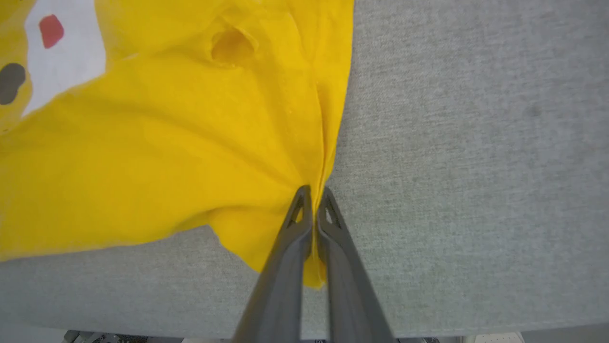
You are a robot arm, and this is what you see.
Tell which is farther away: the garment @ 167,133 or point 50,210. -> point 50,210
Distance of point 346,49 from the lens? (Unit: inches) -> 3.9 in
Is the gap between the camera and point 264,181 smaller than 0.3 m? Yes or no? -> yes
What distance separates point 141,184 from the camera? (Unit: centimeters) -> 12.7 cm
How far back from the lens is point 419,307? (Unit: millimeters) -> 115 mm
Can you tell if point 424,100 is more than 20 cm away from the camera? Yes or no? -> no
